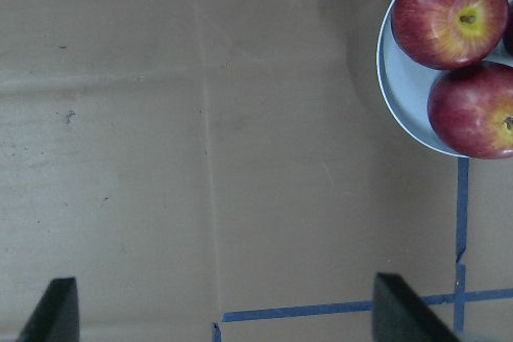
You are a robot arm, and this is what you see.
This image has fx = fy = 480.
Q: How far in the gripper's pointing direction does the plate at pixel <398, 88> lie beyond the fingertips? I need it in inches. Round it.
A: 11 in
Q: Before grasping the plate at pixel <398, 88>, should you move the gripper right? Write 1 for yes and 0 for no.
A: 1
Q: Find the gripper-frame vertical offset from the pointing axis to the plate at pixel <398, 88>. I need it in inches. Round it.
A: up: 2 in
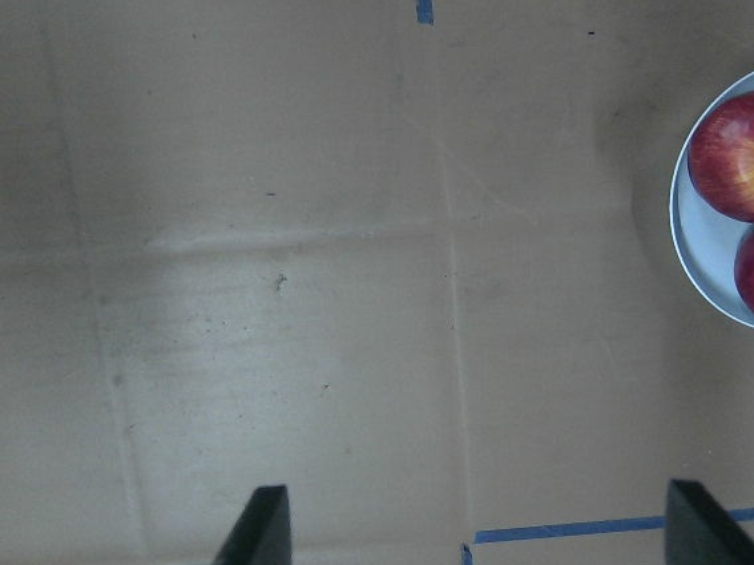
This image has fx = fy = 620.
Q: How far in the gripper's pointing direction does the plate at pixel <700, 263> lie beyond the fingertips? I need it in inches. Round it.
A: 11 in
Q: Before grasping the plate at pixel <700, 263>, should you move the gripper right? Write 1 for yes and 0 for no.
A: 1
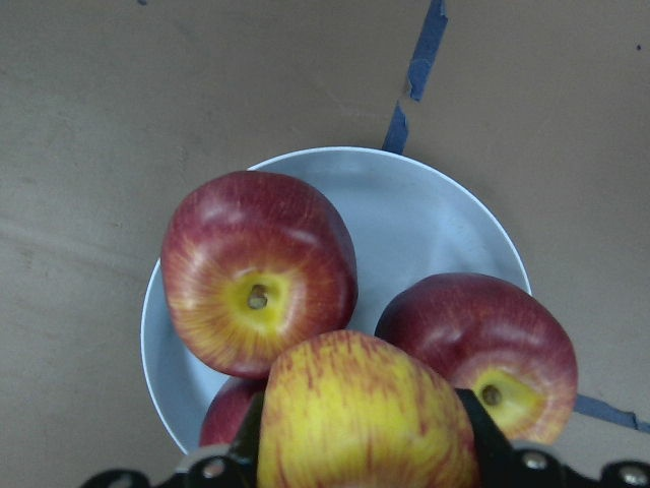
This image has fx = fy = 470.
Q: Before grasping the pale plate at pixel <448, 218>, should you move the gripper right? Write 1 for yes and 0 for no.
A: 1
